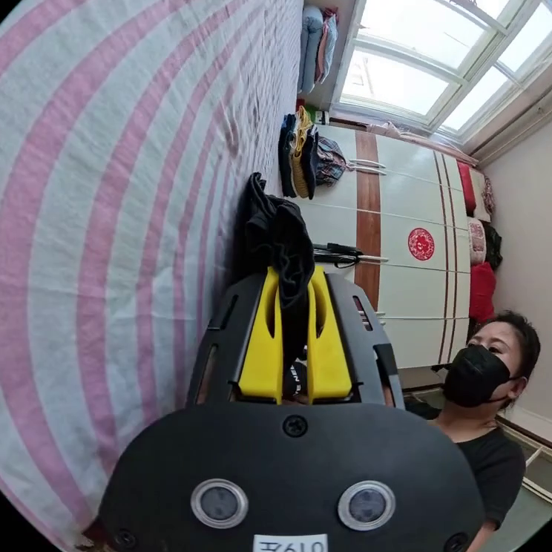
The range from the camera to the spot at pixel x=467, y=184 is 173.0 cm.
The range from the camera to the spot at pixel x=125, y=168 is 7.2 cm.
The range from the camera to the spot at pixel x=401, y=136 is 189.7 cm.
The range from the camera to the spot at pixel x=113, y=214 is 7.2 cm.
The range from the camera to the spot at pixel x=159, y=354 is 11.4 cm.
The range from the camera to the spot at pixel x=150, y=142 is 8.5 cm.
